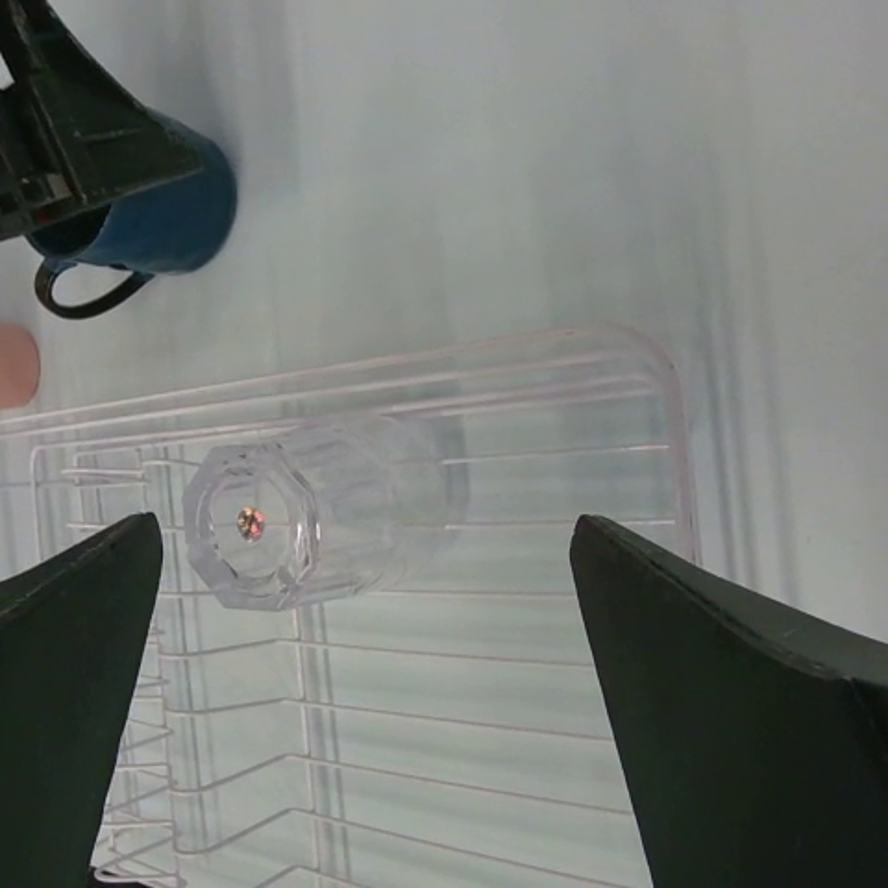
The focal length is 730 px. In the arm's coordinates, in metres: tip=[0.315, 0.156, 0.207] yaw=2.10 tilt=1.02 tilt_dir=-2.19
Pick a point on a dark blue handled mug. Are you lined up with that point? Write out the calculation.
Dark blue handled mug: pixel (167, 230)
Where the gripper would land if lowered vertically: (619, 485)
Error right in the image ≈ -0.214 m
Error up in the image ≈ 0.131 m
Image right, in the arm's axes = (cos(yaw), sin(yaw)) = (cos(2.10), sin(2.10)) = (-0.505, 0.863)
Image up, in the arm's axes = (-sin(yaw), cos(yaw)) = (-0.863, -0.505)
Move = error right * image right + error up * image up = -0.214 * (-0.505, 0.863) + 0.131 * (-0.863, -0.505) = (-0.005, -0.251) m
New position = tip + move = (0.315, 0.156) + (-0.005, -0.251) = (0.310, -0.095) m
Distance to move = sqrt((-0.005)^2 + (-0.251)^2) = 0.251 m
Lined up (within 0.02 m)? 0.251 >= 0.02, so no
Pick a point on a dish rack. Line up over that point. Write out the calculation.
Dish rack: pixel (409, 735)
Where the gripper would land if lowered vertically: (619, 485)
Error right in the image ≈ -0.106 m
Error up in the image ≈ -0.130 m
Image right, in the arm's axes = (cos(yaw), sin(yaw)) = (cos(2.10), sin(2.10)) = (-0.505, 0.863)
Image up, in the arm's axes = (-sin(yaw), cos(yaw)) = (-0.863, -0.505)
Move = error right * image right + error up * image up = -0.106 * (-0.505, 0.863) + (-0.130) * (-0.863, -0.505) = (0.166, -0.026) m
New position = tip + move = (0.315, 0.156) + (0.166, -0.026) = (0.481, 0.130) m
Distance to move = sqrt(0.166^2 + (-0.026)^2) = 0.168 m
Lined up before moving (within 0.02 m)? 0.168 >= 0.02, so no
